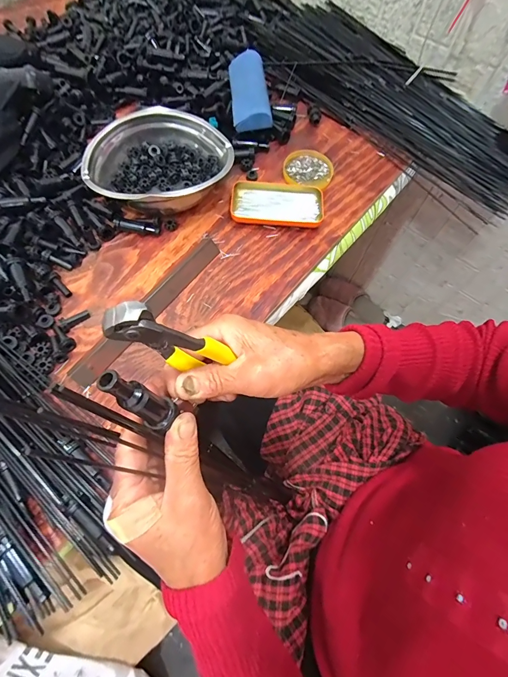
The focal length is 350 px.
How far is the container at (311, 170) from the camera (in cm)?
58.3
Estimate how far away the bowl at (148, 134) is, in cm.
52.9
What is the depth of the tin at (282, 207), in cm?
54.7
